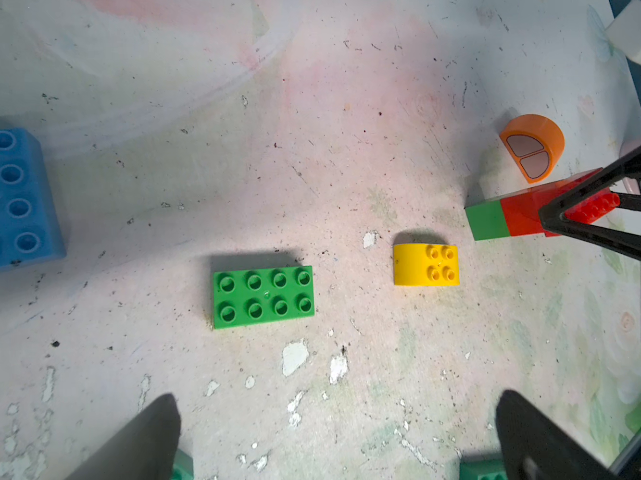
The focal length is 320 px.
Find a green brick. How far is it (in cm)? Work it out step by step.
Pixel: (256, 296)
Opposite edges: (213, 300), (313, 294)
Apparent size = √((313 − 213)² + (300 − 294)²) = 100 px
True size ≈ 6.1 cm
Distance = focal length × true size ÷ apparent size = 320 × 6.1 ÷ 100 = 19.5 cm
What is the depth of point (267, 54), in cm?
24.7
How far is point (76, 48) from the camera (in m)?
0.20
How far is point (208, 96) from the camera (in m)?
0.22
